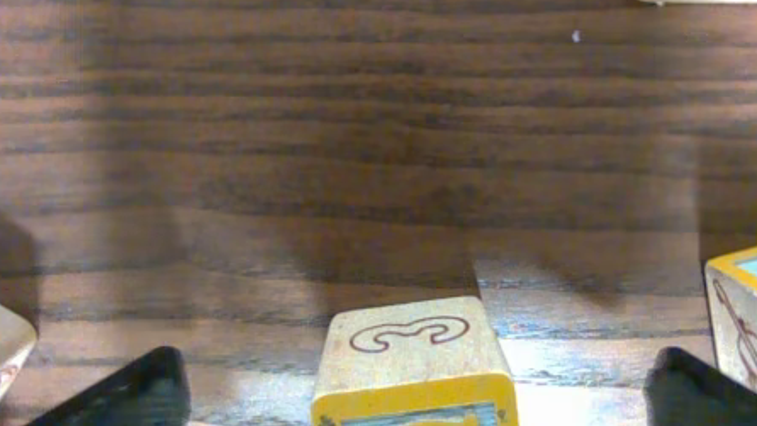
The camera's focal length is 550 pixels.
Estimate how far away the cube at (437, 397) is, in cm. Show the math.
Actual size ≈ 2.9 cm
Edge pixels: (312, 409), (514, 391)
Size in the image = √((514 - 312)² + (409 - 391)²) = 203 px
Depth = focal length · actual size / size in the image = 550 · 2.9 / 203 = 7.9 cm
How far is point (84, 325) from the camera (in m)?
0.106
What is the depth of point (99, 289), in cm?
10.5
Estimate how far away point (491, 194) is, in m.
0.105
